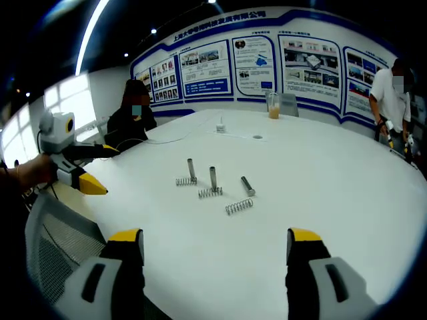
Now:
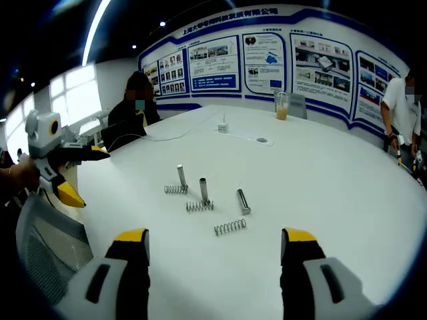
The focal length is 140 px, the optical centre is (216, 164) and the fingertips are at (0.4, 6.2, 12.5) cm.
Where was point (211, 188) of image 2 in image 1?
[219, 177]
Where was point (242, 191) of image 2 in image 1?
[245, 178]
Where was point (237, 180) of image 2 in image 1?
[240, 170]
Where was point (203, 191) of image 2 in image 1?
[213, 178]
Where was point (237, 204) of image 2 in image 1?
[242, 189]
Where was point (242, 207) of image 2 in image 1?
[247, 190]
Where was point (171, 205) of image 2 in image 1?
[182, 195]
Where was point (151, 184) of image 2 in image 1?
[160, 181]
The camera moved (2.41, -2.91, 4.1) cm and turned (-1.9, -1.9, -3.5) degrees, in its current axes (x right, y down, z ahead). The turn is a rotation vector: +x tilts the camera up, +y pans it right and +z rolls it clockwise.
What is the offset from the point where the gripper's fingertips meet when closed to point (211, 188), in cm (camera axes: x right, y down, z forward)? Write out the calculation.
Match in image 1: (219, 177)
Lens distortion: small
With the camera's turn undone = (219, 177) rotated by (1.9, 1.9, 3.5) degrees = (223, 173)
Shift in y = 173 - 188 = -15 px
Pixels from centre = 173 - 164 = 9 px
Depth = (focal length * move down - pixels from centre * move ahead) / shift = (140 * (-2.91) - 9 * 4.1) / (-15) = (-407.4 - 36.9) / (-15) = -444.3 / (-15) = 29.6 cm
Right of the camera: about -0.9 cm
Down from the camera: about 5.0 cm
Offset = (right, down, depth) - fingertips = (-0.9, 5.0, 29.6) - (0.4, 6.2, 12.5) = (-1.3, -1.2, 17.1) cm
Is that point where the fingertips would close? no
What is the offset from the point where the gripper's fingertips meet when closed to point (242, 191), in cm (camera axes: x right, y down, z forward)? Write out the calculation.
Match in image 1: (245, 178)
Lens distortion: small
With the camera's turn undone = (245, 178) rotated by (1.9, 1.9, 3.5) degrees = (249, 175)
Shift in y = 175 - 191 = -16 px
Pixels from centre = 175 - 164 = 11 px
Depth = (focal length * move down - pixels from centre * move ahead) / shift = (140 * (-2.91) - 11 * 4.1) / (-16) = (-407.4 - 45.1) / (-16) = -452.5 / (-16) = 28.3 cm
Right of the camera: about 5.5 cm
Down from the camera: about 5.5 cm
Offset = (right, down, depth) - fingertips = (5.5, 5.5, 28.3) - (0.4, 6.2, 12.5) = (5.1, -0.7, 15.8) cm
Is that point where the fingertips would close? no
